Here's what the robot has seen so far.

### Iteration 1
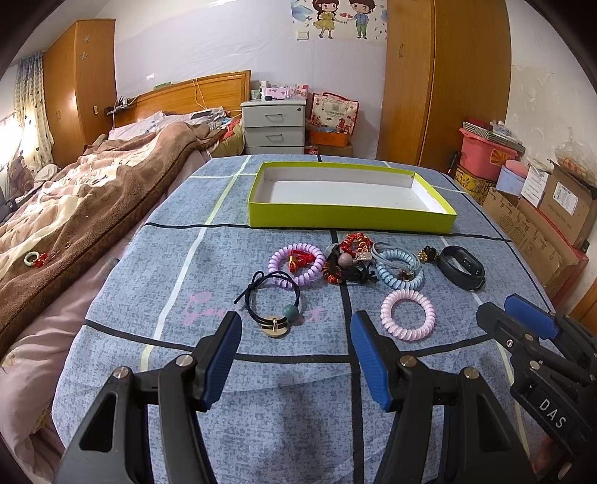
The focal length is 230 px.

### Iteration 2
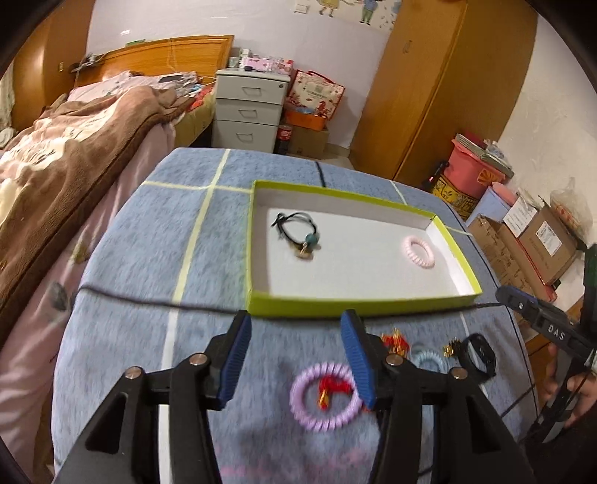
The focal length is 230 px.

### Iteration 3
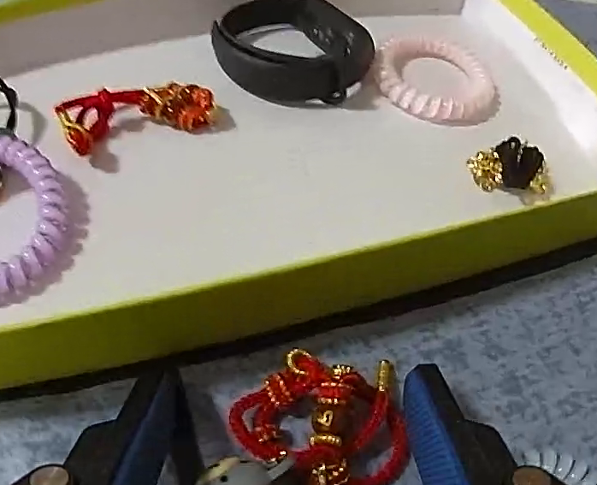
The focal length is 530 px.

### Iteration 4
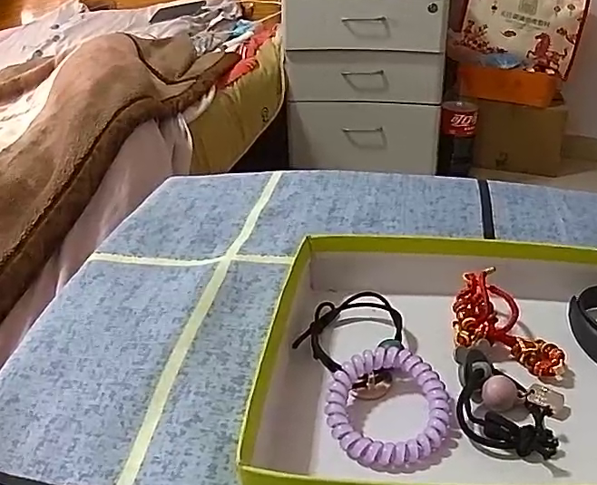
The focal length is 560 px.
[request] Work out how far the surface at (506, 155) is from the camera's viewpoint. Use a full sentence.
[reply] The range from the camera to the surface at (506, 155) is 156.7 cm.
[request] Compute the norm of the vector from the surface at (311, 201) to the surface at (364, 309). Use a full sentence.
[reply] The 3D distance between the surface at (311, 201) and the surface at (364, 309) comes to 13.0 cm.
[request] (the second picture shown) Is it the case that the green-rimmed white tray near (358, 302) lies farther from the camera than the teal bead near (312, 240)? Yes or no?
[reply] No
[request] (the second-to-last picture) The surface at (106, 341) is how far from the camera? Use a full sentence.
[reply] The camera is separated from the surface at (106, 341) by 10.9 cm.
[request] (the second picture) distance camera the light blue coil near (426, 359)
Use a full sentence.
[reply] The image puts the light blue coil near (426, 359) at a depth of 17.5 cm.
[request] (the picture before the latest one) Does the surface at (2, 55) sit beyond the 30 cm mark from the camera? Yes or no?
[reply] No
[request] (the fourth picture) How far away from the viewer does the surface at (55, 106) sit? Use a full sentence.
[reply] The distance between the camera and the surface at (55, 106) comes out to 84.7 cm.
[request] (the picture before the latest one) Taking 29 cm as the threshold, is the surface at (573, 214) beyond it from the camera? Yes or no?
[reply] No
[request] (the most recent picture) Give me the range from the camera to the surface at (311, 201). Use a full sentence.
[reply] Along the camera's viewing axis, the surface at (311, 201) is 39.5 cm out.
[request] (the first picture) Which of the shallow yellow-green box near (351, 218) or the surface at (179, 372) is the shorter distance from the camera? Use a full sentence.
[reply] Of the shallow yellow-green box near (351, 218) and the surface at (179, 372), the shallower in depth is the surface at (179, 372).
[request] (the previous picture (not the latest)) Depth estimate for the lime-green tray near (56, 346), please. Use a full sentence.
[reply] As far as I can tell, the lime-green tray near (56, 346) is 10.5 cm from the camera.
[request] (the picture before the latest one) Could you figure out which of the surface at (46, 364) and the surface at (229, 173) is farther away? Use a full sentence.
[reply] For the surface at (46, 364) versus the surface at (229, 173), the deeper object is the surface at (229, 173).
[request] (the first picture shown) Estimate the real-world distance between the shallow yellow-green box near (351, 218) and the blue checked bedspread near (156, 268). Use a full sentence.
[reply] The 3D distance between the shallow yellow-green box near (351, 218) and the blue checked bedspread near (156, 268) comes to 22.5 cm.
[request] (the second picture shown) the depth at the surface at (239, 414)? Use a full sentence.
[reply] Seen from the camera, the surface at (239, 414) lies at a depth of 12.3 cm.
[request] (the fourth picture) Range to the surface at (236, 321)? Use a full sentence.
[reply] The estimated depth of the surface at (236, 321) from the camera is 28.9 cm.
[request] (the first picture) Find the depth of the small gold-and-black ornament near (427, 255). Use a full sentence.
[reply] The camera sees the small gold-and-black ornament near (427, 255) at a depth of 22.7 cm.
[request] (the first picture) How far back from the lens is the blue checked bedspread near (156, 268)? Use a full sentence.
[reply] The blue checked bedspread near (156, 268) is at a depth of 21.4 cm.
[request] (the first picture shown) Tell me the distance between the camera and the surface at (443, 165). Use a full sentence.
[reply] The image puts the surface at (443, 165) at a depth of 97.6 cm.
